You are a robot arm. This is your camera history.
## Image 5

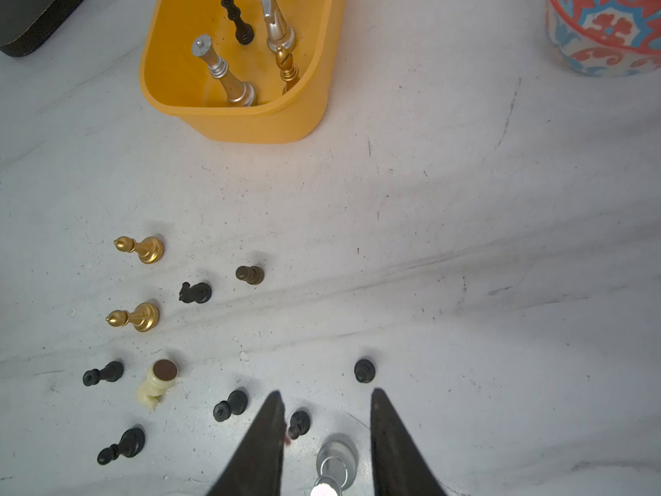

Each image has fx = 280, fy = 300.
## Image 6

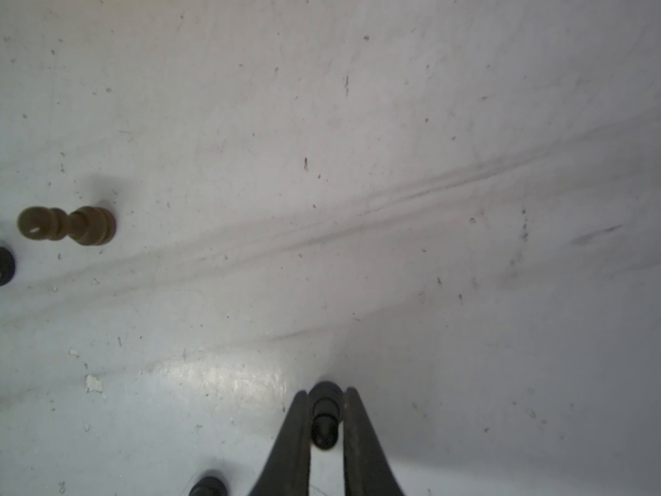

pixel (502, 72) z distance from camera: 10 centimeters.
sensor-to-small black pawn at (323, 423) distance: 9 centimeters.
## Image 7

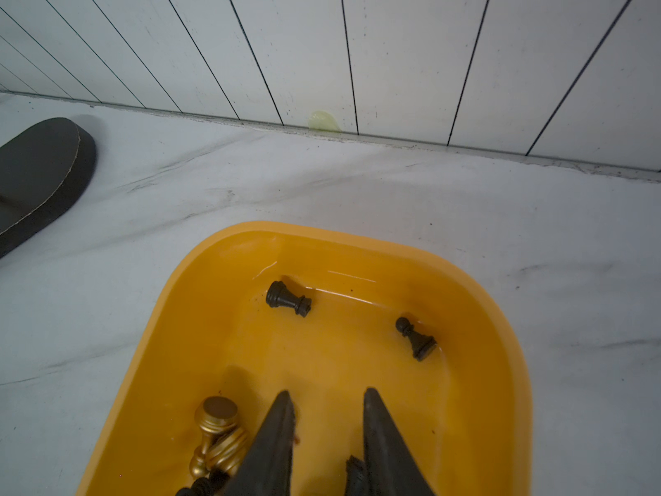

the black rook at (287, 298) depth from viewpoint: 18 centimeters.
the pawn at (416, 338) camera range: 16 centimeters.
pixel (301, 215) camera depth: 22 centimeters.
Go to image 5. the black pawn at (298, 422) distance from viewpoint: 21 centimeters.
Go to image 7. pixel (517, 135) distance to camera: 20 centimeters.
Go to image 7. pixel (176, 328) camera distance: 15 centimeters.
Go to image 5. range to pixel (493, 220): 22 centimeters.
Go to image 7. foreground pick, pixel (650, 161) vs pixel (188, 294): Pixel (188, 294).
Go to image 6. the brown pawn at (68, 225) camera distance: 10 centimeters.
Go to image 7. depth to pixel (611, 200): 18 centimeters.
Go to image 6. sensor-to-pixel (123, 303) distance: 12 centimeters.
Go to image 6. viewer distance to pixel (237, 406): 11 centimeters.
